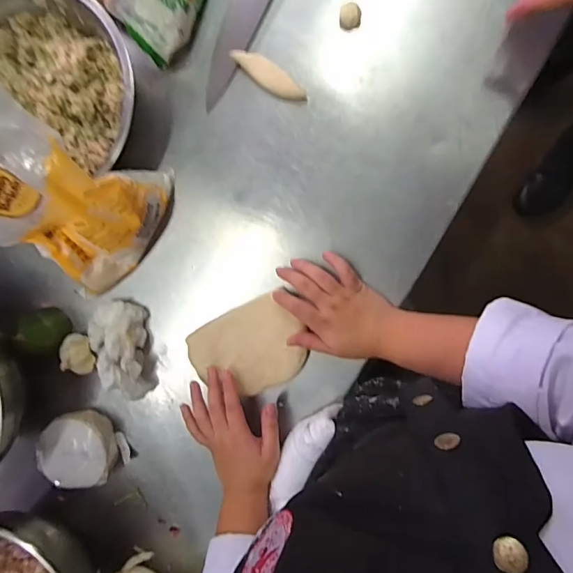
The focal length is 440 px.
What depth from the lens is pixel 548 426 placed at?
1.167 feet

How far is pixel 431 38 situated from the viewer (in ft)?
1.638

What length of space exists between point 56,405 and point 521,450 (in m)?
0.565

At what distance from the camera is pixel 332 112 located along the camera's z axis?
515mm

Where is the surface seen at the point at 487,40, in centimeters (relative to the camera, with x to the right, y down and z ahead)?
(22.4, -27.5, 48.9)

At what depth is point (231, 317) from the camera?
524 millimetres

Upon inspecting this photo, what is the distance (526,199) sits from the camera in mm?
1255

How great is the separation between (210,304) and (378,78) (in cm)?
33.8

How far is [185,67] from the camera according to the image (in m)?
0.538

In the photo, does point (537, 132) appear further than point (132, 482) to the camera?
Yes

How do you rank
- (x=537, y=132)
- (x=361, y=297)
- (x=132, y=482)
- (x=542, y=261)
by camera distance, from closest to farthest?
(x=361, y=297), (x=132, y=482), (x=537, y=132), (x=542, y=261)

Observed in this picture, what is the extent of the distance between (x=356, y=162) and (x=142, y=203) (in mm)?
250

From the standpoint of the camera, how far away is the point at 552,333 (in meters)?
0.368

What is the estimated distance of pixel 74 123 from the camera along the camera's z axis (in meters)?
0.517

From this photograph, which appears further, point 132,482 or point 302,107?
point 132,482

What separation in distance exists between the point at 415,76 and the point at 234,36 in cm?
21.7

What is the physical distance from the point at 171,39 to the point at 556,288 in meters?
1.312

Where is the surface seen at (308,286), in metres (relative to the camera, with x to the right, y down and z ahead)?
(0.024, 0.000, 0.483)

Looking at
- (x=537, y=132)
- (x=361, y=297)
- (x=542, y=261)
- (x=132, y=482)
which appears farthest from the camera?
(x=542, y=261)

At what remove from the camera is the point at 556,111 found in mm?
1149

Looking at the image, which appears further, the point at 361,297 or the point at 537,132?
the point at 537,132

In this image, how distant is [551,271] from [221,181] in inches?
46.69

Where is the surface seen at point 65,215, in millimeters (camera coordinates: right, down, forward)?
(-228, -74, 452)
